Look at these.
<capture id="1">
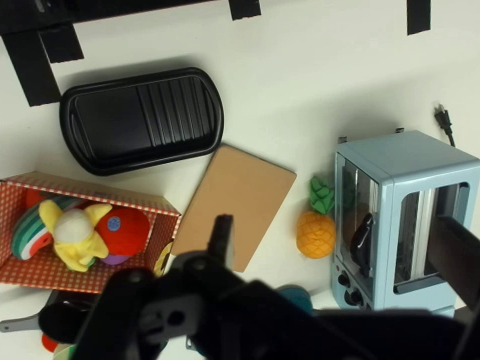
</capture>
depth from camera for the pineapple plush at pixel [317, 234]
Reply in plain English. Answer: That's 72.8 centimeters.
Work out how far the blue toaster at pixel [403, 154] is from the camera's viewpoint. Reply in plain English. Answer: The camera is 64.0 centimeters from the blue toaster at pixel [403, 154].
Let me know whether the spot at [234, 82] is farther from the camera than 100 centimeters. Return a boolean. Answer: false
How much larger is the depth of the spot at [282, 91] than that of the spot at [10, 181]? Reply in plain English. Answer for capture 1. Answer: Approximately 13.8 centimeters.
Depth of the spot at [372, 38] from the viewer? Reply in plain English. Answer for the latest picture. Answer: Roughly 67.2 centimeters.
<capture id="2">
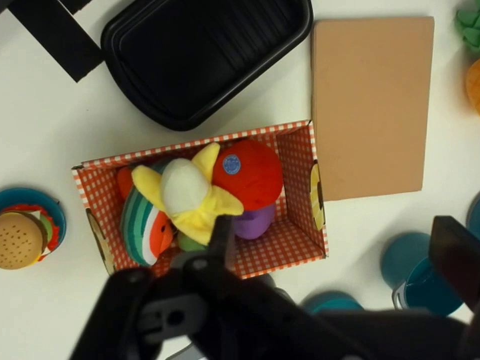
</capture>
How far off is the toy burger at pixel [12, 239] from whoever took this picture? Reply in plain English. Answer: Roughly 43.5 centimeters.
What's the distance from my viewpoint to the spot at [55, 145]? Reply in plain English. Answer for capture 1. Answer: Roughly 63.0 centimeters from the viewpoint.
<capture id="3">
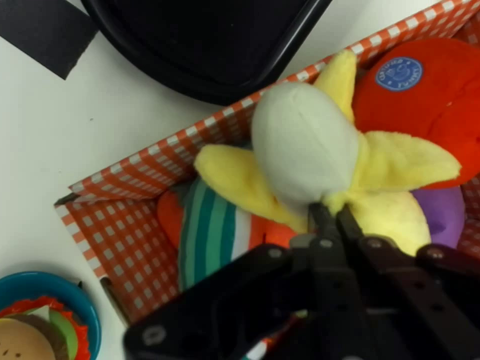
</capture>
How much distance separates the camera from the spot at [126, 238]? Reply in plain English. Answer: It's about 22.0 centimeters away.
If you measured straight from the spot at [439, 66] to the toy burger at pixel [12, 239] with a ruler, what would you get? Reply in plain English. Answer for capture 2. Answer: The distance is about 60.1 centimeters.
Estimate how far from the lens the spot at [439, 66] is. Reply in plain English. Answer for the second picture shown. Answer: It's roughly 51.9 centimeters from the lens.
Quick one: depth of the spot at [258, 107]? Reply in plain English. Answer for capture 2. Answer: 50.1 centimeters.
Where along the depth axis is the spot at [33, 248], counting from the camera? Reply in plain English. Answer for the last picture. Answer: It's about 29.4 centimeters away.
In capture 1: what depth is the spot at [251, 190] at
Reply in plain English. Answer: About 73.6 centimeters.
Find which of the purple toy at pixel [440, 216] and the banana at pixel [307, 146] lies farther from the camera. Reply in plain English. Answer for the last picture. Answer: Looks like the purple toy.
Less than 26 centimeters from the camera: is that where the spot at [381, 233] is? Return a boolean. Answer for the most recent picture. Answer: true
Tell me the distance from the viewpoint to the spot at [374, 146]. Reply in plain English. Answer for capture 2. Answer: 52.8 centimeters or so.
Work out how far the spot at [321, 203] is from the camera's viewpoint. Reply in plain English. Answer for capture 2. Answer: Close to 43.3 centimeters.
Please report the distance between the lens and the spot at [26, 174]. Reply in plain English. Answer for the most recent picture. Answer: The camera is 29.0 centimeters from the spot at [26, 174].
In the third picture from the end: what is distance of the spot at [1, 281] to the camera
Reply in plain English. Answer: It's roughly 60.1 centimeters from the lens.
